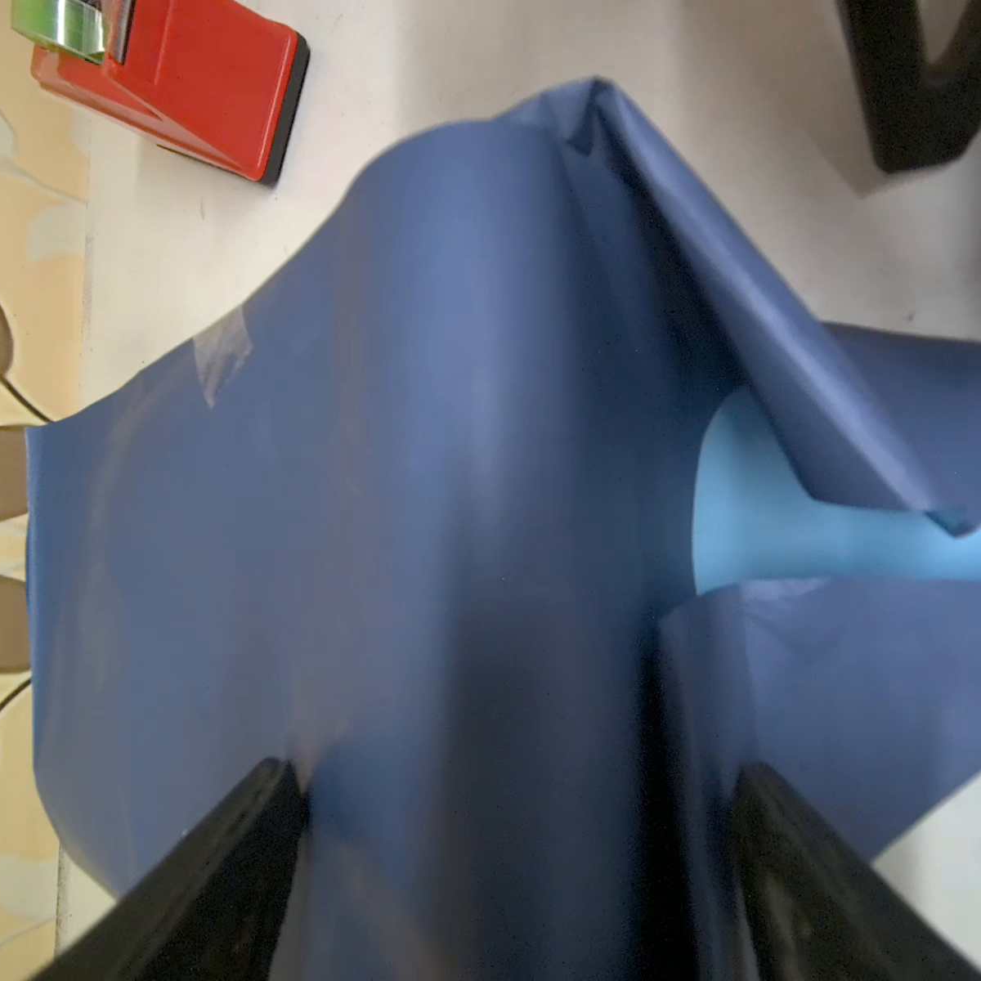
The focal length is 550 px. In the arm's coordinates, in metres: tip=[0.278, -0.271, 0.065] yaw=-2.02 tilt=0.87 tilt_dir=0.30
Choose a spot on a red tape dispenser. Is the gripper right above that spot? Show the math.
Red tape dispenser: at (199, 76)
Where the gripper would land: (654, 729)
Gap right in the image ≈ -0.164 m
Gap up in the image ≈ 0.223 m
Image right, in the arm's axes = (cos(yaw), sin(yaw)) = (cos(-2.02), sin(-2.02)) = (-0.434, -0.901)
Image up, in the arm's axes = (-sin(yaw), cos(yaw)) = (0.901, -0.434)
Move = gap right * image right + gap up * image up = -0.164 * (-0.434, -0.901) + 0.223 * (0.901, -0.434) = (0.272, 0.051) m
New position = tip + move = (0.278, -0.271) + (0.272, 0.051) = (0.550, -0.220) m
Length of the move = sqrt(0.272^2 + 0.051^2) = 0.277 m
Lined up (within 0.02 m)? 0.277 >= 0.02, so no
